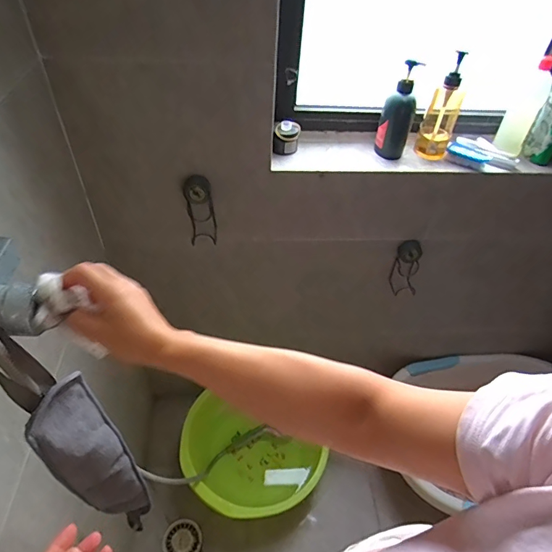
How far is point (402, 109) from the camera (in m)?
0.868
